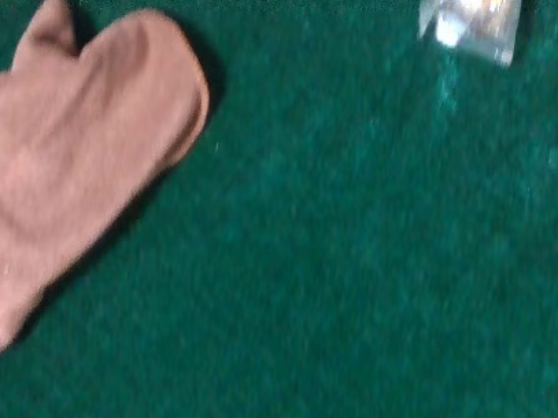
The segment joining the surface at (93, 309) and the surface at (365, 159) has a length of 0.167 m.
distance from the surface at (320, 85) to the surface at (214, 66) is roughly 0.058 m
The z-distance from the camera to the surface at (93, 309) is 0.454 m.
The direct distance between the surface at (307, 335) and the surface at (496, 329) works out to 0.095 m.
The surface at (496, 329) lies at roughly 0.411 m from the camera.
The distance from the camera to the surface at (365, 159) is 0.426 m.
